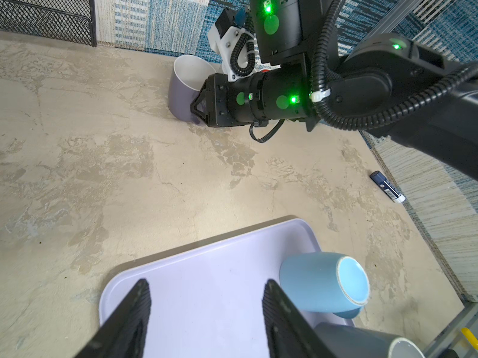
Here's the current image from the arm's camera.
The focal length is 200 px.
The TCP must translate sideways to align with the mug at pixel [324, 278], by 6.4in right.
Relative to the camera, the mug at pixel [324, 278] sits at a depth of 11.1in.
